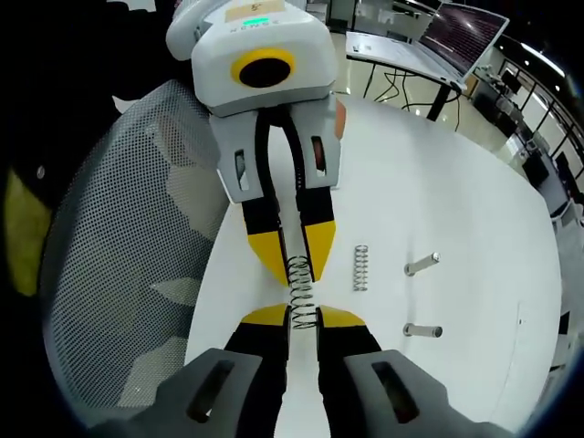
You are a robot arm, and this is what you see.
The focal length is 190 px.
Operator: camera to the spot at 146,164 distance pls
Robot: 0.151 metres
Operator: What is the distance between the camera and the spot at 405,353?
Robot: 0.164 metres
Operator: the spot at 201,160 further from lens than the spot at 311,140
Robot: yes
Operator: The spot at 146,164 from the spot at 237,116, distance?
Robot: 0.131 metres
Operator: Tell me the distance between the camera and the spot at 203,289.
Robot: 0.199 metres
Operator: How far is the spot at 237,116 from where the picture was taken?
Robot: 0.106 metres
